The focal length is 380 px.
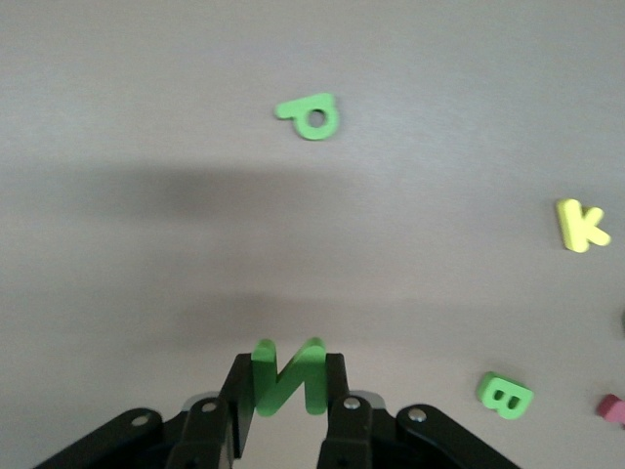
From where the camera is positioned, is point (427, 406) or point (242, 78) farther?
point (242, 78)

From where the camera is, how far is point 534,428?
0.257 meters

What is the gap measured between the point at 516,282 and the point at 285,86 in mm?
186

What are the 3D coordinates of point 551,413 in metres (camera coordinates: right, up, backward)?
(0.162, -0.121, -0.255)

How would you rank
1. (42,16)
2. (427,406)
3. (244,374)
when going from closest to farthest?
(427,406)
(244,374)
(42,16)

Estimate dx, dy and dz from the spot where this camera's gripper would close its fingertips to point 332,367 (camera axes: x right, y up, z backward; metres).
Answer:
(0.018, 0.010, 0.021)

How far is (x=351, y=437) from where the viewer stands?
0.096m

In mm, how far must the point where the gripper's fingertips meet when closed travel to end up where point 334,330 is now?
81

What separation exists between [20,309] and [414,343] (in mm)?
251

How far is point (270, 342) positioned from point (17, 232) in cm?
18.4

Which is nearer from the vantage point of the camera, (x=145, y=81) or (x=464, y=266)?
(x=145, y=81)

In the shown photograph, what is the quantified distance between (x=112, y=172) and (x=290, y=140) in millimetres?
106

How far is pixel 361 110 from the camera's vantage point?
217 millimetres

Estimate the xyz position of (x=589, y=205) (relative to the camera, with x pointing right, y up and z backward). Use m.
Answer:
(0.169, 0.019, -0.230)

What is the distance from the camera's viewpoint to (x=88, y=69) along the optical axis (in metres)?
0.210

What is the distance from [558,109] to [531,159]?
3.1 centimetres

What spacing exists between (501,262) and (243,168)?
6.64 inches

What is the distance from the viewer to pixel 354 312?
0.785 feet

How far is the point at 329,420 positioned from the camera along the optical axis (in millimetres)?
109

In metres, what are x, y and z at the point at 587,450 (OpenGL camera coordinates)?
(0.190, -0.149, -0.261)

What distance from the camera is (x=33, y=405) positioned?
24.8 cm

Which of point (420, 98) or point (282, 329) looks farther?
point (282, 329)

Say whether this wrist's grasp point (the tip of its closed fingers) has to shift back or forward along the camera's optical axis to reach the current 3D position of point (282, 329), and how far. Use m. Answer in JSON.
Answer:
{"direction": "forward", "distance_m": 0.077}

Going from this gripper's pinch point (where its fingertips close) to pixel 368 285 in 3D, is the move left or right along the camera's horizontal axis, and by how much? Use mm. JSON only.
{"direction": "right", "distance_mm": 45}

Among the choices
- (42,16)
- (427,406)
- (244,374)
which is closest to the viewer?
(427,406)

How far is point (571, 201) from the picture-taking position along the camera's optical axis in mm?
222

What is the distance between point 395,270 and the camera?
235 mm
